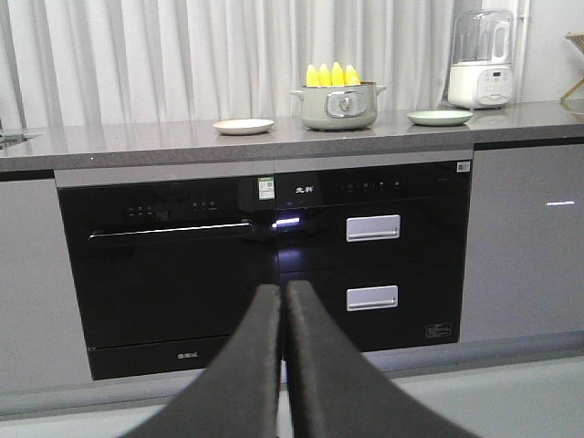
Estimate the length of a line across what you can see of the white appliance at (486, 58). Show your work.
True size ~ 21.8 cm
Edge pixels: (452, 58), (511, 58)
Size in the image = 511 - 452 = 59 px
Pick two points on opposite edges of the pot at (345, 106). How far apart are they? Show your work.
True size ~ 22.7 cm
Edge pixels: (301, 109), (376, 104)
Size in the image = sqrt((376 - 301)**2 + (109 - 104)**2) = 75 px
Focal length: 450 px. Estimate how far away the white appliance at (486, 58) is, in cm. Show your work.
Distance = focal length * true size / size in the image = 450 * 21.8 / 59 = 166.3 cm
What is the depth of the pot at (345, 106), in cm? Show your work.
Distance = focal length * true size / size in the image = 450 * 22.7 / 75 = 136.2 cm
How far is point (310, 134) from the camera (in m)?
1.366
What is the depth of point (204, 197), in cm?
128.5
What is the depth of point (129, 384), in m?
1.444
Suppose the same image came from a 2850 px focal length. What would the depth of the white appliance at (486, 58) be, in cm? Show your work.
Distance = focal length * true size / size in the image = 2850 * 21.8 / 59 = 1053.1 cm
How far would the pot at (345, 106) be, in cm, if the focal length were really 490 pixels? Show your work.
Distance = focal length * true size / size in the image = 490 * 22.7 / 75 = 148.3 cm
